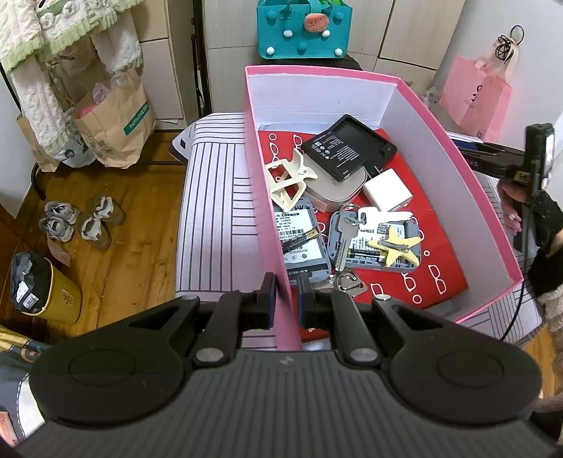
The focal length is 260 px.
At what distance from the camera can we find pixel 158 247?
95.2cm

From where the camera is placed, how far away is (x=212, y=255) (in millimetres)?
258

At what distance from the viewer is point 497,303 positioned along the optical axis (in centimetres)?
25.6

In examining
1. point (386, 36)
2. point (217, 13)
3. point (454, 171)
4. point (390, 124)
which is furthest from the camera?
point (386, 36)

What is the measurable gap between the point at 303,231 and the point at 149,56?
1.130 m

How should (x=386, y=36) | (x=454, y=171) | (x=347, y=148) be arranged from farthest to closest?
(x=386, y=36) → (x=347, y=148) → (x=454, y=171)

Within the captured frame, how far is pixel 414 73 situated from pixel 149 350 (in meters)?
1.364

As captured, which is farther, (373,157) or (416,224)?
(373,157)

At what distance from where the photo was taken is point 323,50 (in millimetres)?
749

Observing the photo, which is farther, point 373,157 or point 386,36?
point 386,36

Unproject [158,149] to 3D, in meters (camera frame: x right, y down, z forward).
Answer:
(-0.638, -0.344, 1.201)

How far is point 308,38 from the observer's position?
702 millimetres

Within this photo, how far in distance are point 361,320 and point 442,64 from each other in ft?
4.539

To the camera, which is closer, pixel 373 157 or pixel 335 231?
pixel 335 231

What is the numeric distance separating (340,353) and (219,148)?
0.316 metres

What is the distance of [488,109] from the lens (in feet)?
2.157

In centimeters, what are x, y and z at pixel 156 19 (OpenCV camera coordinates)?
(-51.9, -80.3, 74.3)

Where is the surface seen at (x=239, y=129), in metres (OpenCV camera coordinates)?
(-0.064, -0.125, 0.356)

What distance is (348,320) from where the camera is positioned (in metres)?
0.077

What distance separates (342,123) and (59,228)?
122.3 centimetres

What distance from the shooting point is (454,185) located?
0.239 metres

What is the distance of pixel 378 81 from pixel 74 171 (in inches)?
60.55

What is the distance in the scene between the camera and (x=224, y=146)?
0.337 m
